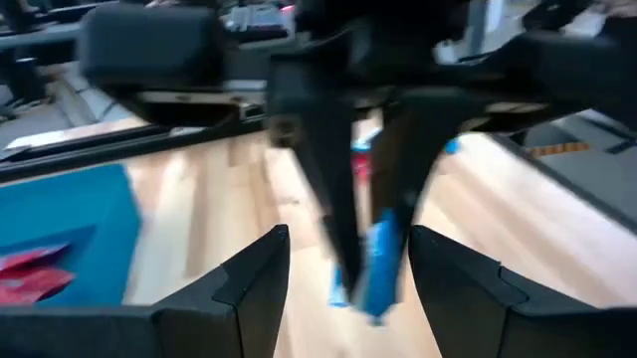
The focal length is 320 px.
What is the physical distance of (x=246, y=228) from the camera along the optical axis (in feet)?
1.141

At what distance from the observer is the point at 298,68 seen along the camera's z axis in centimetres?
10.8

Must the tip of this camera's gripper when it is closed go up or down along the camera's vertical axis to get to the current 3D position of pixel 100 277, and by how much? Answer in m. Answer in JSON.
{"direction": "down", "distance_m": 0.056}

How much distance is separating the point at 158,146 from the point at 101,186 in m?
0.161

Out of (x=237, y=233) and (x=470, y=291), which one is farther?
(x=237, y=233)

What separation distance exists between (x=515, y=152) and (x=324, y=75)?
39.1 cm

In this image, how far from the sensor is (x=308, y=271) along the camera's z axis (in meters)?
0.292

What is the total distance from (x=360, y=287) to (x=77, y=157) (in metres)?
0.546

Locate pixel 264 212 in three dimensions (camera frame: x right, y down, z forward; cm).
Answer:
(-6.4, 3.4, 36.5)

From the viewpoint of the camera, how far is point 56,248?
0.334 m

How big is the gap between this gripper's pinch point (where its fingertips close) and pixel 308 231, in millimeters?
228

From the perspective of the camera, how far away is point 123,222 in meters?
0.318

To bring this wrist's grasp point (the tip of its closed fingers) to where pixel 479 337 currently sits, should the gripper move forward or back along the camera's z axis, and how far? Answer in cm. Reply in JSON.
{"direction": "back", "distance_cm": 4.3}

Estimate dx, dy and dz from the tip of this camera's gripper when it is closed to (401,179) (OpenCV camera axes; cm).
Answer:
(1.8, -2.0, 0.5)

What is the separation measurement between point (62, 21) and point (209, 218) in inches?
32.75

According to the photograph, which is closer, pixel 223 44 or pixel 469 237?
pixel 223 44

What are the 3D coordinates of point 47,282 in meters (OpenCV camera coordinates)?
(-0.254, 0.093, 0.295)

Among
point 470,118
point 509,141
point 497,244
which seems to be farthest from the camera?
point 509,141

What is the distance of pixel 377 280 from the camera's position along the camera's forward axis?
0.346 feet

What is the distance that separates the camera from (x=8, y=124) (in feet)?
10.037

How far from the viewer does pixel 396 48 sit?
107 mm

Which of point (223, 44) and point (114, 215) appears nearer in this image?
point (223, 44)

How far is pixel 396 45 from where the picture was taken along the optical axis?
107 mm

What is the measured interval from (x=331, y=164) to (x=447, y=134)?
0.136 ft

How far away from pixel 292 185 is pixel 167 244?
6.07 inches

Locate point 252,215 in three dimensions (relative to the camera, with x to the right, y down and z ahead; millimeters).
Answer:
(-78, 37, 364)

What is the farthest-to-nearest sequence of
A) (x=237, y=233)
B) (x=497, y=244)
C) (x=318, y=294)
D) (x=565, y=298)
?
(x=237, y=233) → (x=497, y=244) → (x=318, y=294) → (x=565, y=298)
